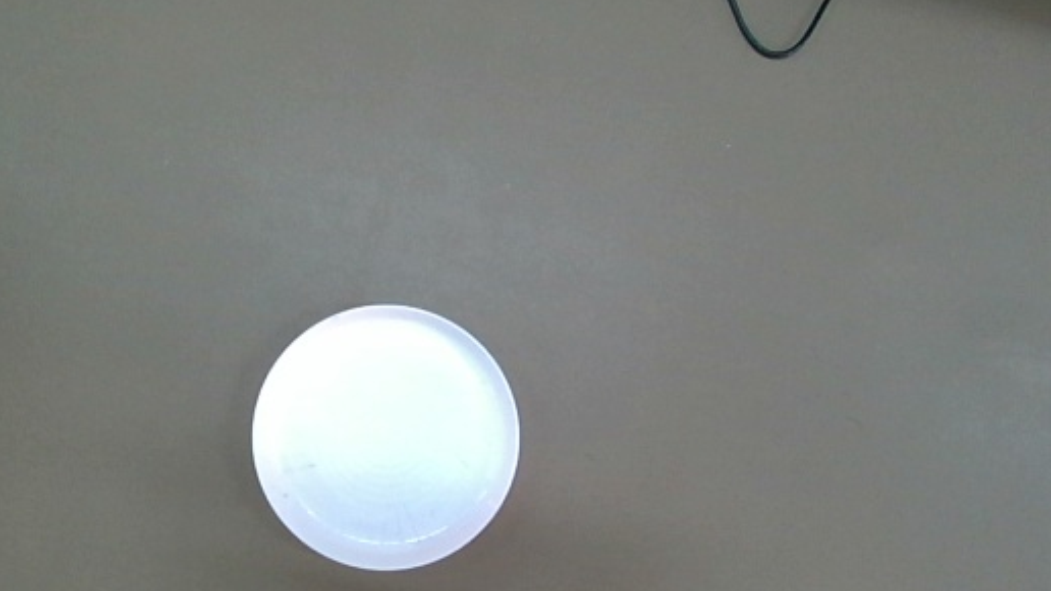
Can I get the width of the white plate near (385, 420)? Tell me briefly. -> The white plate near (385, 420) is roughly 18.6cm across.
